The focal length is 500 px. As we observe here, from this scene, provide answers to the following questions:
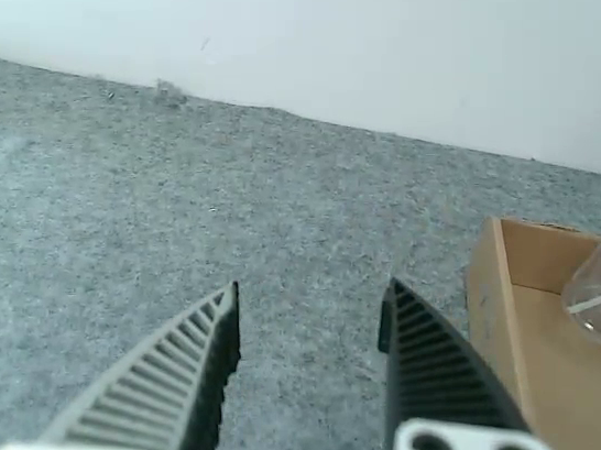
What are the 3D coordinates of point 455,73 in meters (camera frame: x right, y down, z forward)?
(0.132, -0.129, 0.423)

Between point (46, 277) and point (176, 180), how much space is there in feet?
0.39

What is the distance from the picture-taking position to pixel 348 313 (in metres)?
0.31

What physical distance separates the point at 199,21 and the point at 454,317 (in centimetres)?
32.3

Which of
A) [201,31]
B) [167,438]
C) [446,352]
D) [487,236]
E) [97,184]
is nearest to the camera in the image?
[167,438]

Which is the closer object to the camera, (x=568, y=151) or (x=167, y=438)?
(x=167, y=438)

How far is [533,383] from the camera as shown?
28.5 centimetres

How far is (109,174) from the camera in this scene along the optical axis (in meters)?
0.38

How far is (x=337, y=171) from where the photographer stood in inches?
16.40

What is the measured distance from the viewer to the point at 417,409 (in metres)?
0.09

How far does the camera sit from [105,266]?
12.50 inches

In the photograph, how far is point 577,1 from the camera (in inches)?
14.60

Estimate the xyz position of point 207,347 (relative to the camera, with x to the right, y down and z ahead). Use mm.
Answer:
(-19, 25, 102)

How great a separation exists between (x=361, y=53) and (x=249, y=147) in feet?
0.41

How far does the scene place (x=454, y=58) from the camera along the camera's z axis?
0.41 meters

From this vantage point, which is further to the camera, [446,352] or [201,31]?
[201,31]

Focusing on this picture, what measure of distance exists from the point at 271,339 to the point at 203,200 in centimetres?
13.1

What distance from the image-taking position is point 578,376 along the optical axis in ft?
0.96

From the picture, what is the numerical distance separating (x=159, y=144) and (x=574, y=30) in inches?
13.51

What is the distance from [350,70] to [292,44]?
0.06 m

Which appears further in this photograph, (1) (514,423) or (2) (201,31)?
(2) (201,31)

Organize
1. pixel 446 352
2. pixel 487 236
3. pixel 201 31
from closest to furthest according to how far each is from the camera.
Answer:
pixel 446 352 < pixel 487 236 < pixel 201 31

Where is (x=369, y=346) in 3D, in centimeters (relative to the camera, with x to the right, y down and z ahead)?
(4.0, 7.1, 29.3)
